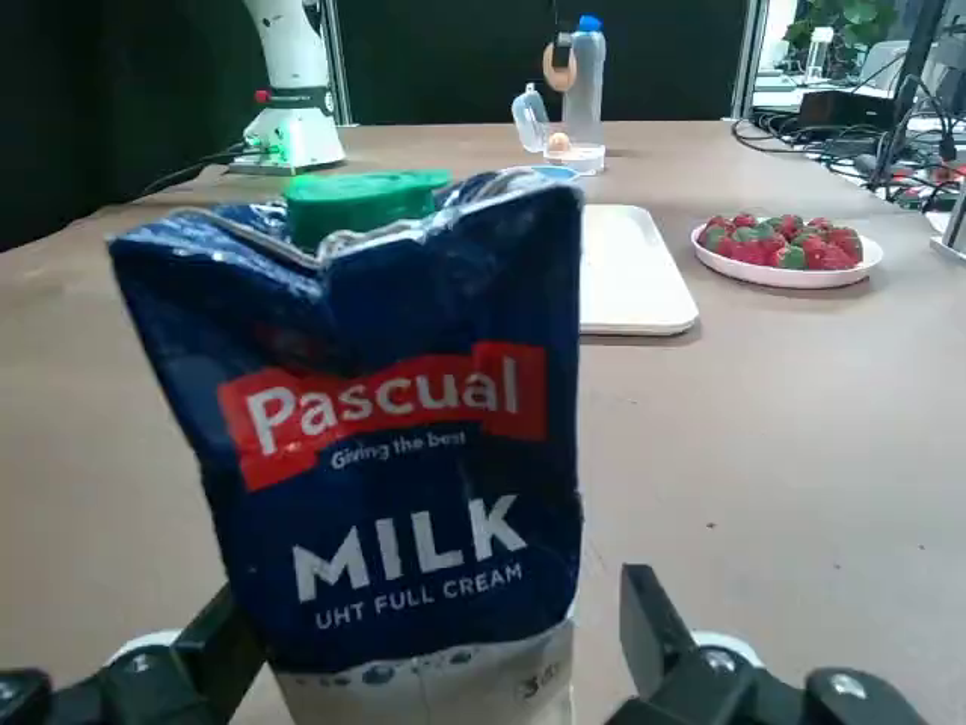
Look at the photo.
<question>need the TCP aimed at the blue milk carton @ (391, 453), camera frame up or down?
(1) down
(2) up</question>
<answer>2</answer>
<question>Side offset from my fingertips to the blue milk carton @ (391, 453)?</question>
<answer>7 millimeters to the left</answer>
